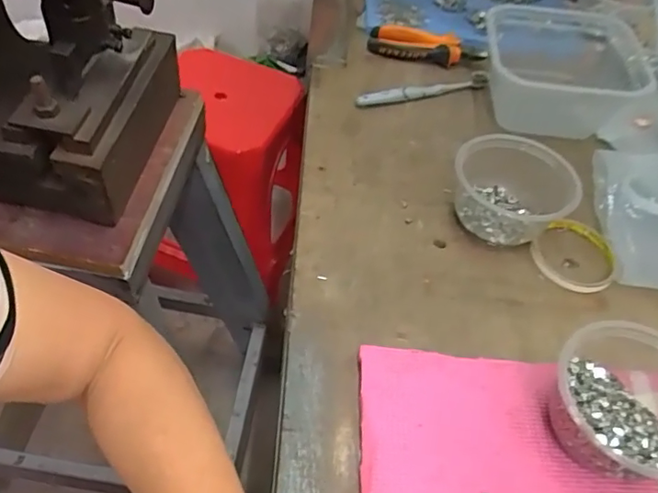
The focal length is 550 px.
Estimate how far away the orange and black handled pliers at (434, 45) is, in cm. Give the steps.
Edges: (368, 37), (487, 57)
Real size across the view ≈ 15.6 cm
Apparent size = √((487 − 368)² + (57 − 37)²) = 121 px
Distance from the camera = focal length × real size / apparent size = 550 × 15.6 / 121 = 70.9 cm
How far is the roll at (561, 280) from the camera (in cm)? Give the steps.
Edges: (530, 255), (614, 255)
Real size across the view ≈ 8.1 cm
Apparent size = 614 − 530 = 84 px
Distance from the camera = focal length × real size / apparent size = 550 × 8.1 / 84 = 53.0 cm
